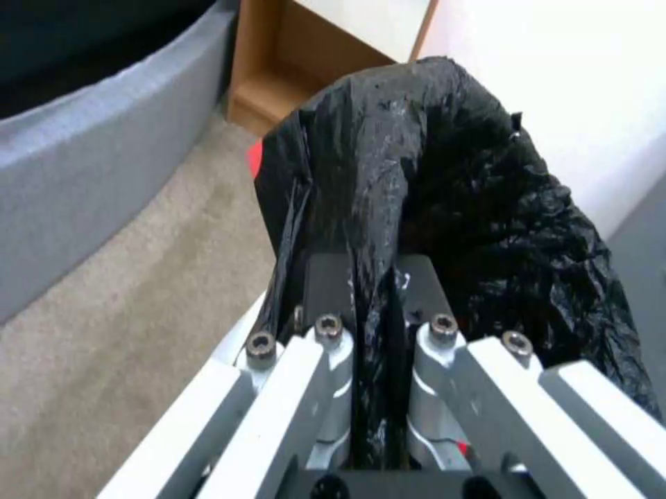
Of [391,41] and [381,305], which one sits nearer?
[381,305]

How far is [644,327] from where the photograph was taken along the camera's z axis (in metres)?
0.896

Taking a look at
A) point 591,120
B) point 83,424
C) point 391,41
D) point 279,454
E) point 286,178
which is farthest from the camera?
point 591,120

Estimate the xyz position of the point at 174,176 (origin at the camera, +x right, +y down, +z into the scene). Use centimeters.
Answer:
(-32.6, -11.1, 70.3)

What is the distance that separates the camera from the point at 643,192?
3.480ft

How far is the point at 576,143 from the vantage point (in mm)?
1034

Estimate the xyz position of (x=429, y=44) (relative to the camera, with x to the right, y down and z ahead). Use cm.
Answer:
(28.6, -44.7, 99.5)

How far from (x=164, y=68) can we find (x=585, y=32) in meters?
1.030

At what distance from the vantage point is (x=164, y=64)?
600mm

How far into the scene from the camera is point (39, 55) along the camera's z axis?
0.421 meters

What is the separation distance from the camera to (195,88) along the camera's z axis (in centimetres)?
69.0

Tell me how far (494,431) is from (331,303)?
47 mm

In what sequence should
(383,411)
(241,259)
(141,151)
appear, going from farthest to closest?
(241,259), (141,151), (383,411)

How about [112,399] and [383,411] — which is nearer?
[383,411]

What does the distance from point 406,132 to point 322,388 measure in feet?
0.255

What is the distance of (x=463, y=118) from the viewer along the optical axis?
6.64 inches

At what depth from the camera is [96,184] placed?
499 millimetres

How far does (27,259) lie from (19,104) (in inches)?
5.69

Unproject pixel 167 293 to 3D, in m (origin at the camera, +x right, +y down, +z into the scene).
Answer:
(-0.265, 0.055, 0.548)

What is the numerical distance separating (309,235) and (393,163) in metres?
0.041

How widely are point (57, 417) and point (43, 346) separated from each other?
0.267 feet

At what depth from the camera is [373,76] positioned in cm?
14.1

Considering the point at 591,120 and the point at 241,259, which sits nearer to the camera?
the point at 241,259
